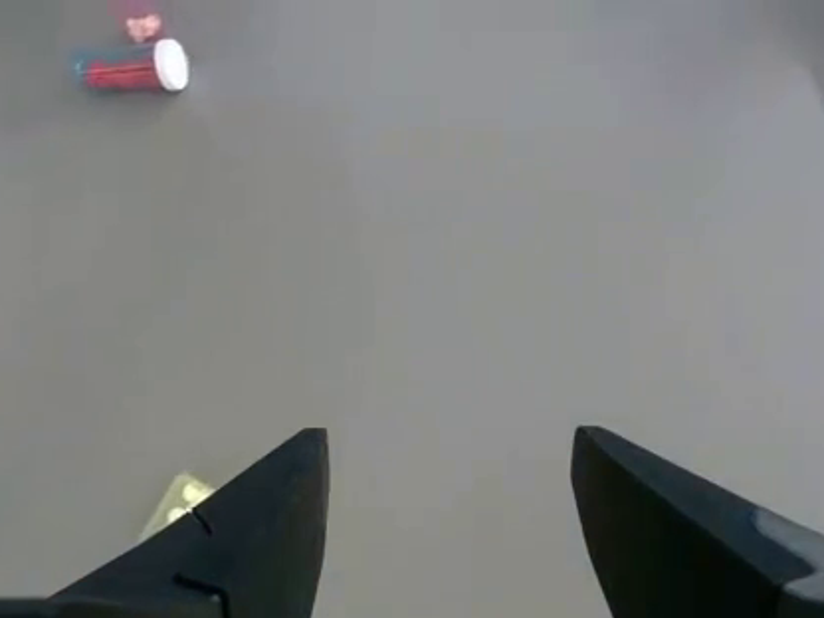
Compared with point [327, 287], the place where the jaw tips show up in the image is lower.
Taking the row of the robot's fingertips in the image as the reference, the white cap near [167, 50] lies above it.
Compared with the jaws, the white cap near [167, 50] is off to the left.
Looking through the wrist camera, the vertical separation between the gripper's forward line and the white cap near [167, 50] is 3.6 in up.
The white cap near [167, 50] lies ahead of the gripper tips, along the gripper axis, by 11.8 in.
